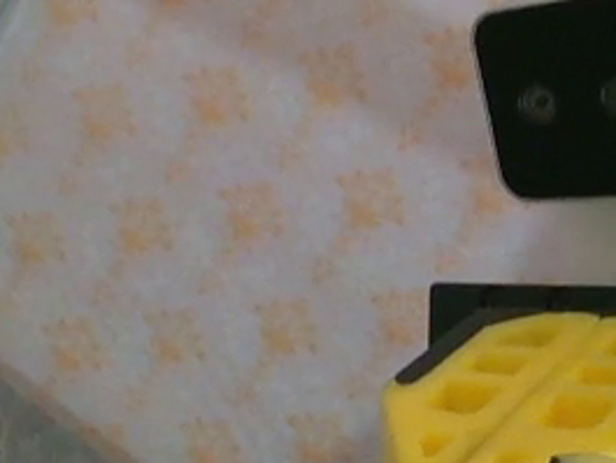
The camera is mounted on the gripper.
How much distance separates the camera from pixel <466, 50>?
65.4 cm
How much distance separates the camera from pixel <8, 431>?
70.9 cm
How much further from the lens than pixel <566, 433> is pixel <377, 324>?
58.5 cm
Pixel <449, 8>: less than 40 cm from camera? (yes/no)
No
